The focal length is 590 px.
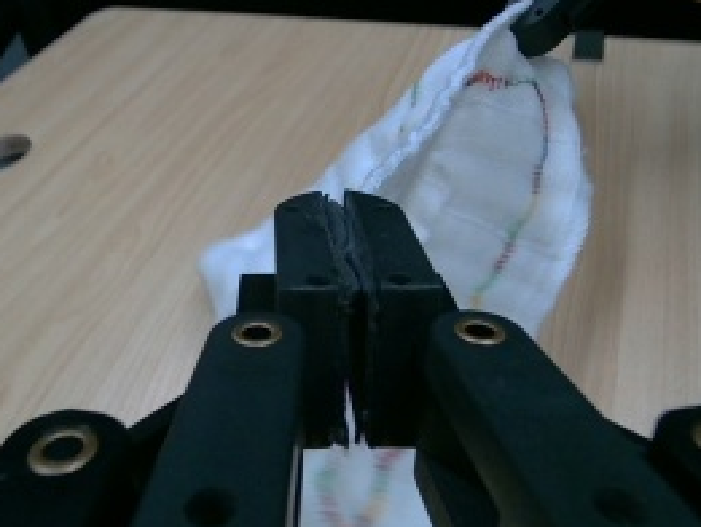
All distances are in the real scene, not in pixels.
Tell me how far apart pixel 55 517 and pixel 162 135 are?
410mm

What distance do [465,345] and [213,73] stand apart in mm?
461

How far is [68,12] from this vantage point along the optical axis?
93.6 centimetres

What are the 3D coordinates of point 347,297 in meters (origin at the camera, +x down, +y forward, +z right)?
(0.005, 0.091, -0.001)

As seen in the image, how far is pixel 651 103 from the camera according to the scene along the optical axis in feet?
1.356

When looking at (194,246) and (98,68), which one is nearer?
(194,246)

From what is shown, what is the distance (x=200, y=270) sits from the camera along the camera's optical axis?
0.323 metres

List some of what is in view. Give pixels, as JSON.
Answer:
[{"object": "cloth", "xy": [490, 165]}]

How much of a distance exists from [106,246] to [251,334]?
301 millimetres

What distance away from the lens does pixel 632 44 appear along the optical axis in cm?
46.9

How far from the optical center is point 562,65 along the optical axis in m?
0.270

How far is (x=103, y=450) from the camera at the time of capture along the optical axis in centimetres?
5.8

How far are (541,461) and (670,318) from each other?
0.878ft

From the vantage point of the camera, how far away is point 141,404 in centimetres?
26.9

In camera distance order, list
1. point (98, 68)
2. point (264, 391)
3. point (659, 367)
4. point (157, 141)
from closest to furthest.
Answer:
point (264, 391)
point (659, 367)
point (157, 141)
point (98, 68)

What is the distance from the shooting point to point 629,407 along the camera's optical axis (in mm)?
260

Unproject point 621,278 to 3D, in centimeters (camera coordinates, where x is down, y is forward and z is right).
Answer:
(0.7, 30.9, 13.6)

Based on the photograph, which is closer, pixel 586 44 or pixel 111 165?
pixel 111 165
